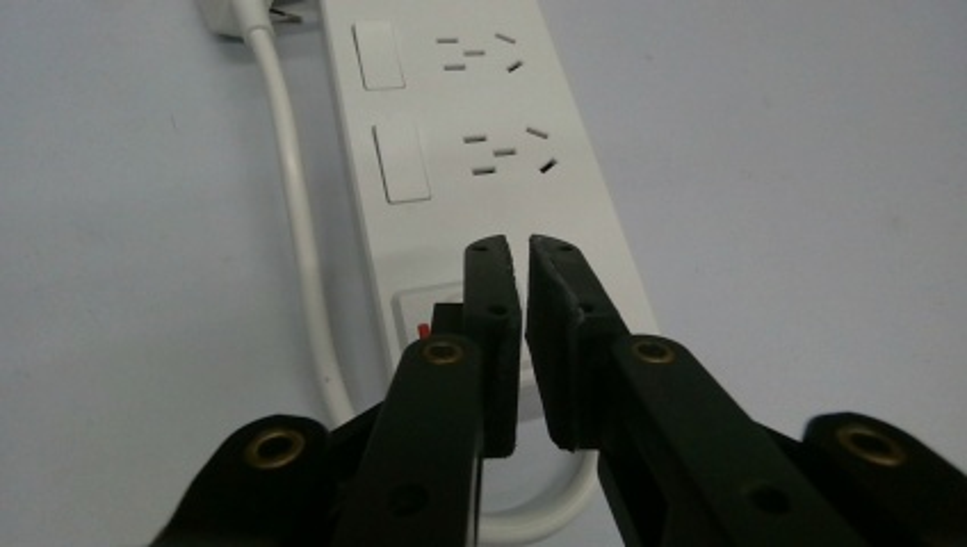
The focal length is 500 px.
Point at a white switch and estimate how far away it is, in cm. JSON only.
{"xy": [375, 33], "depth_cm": 17.8}
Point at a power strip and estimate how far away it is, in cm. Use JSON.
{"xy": [470, 153], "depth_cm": 16.7}
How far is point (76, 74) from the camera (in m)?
0.174
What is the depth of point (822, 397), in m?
0.190
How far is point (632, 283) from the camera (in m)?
0.161
